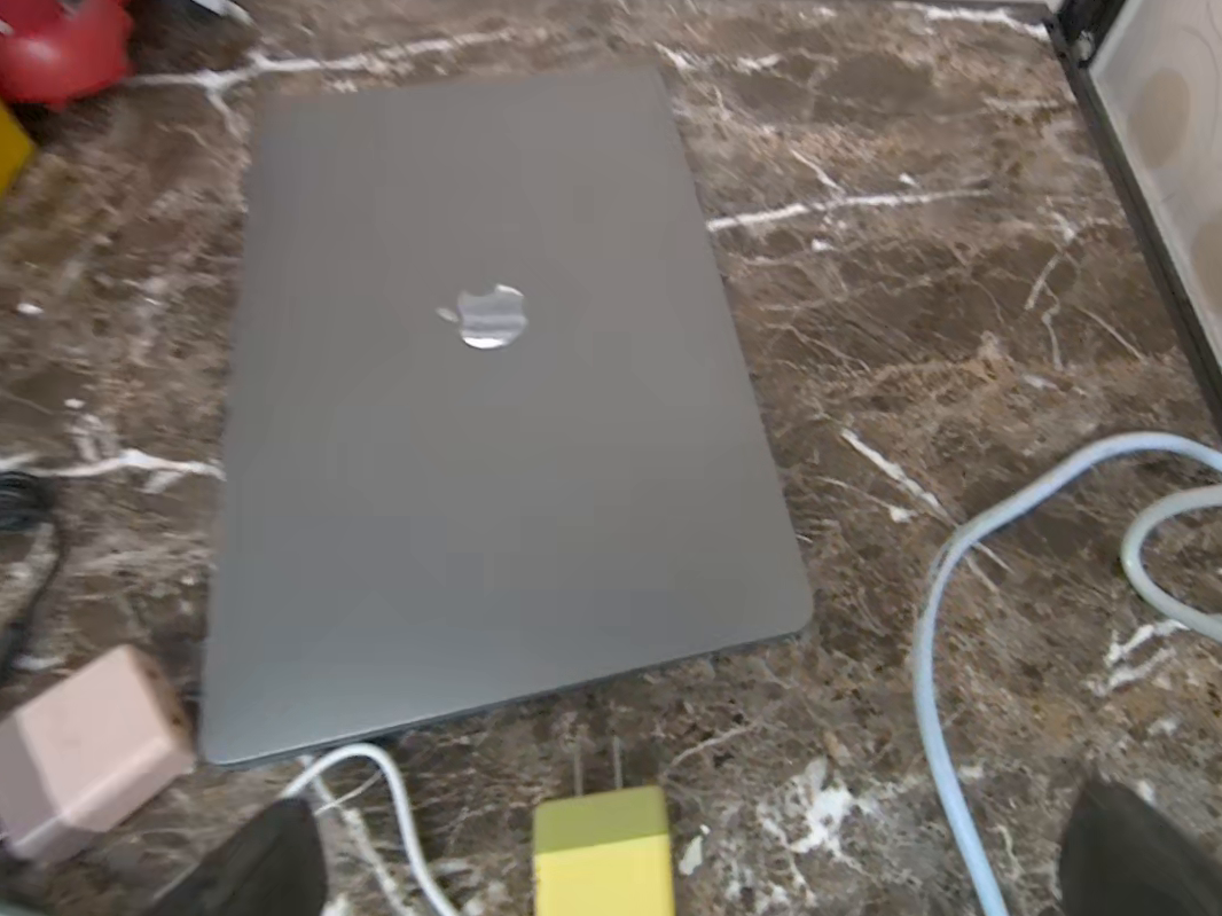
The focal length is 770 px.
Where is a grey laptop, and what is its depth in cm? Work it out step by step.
Location: (485, 424)
Edges: (224, 443), (730, 320)
Span in pixels = sqrt((730 - 224)**2 + (443 - 320)**2) = 521 px
Real span ~ 21.2 cm
Depth = focal length * real span / span in pixels = 770 * 21.2 / 521 = 31.3 cm
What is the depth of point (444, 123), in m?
0.400
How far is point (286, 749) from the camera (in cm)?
25.1
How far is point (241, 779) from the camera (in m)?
0.258
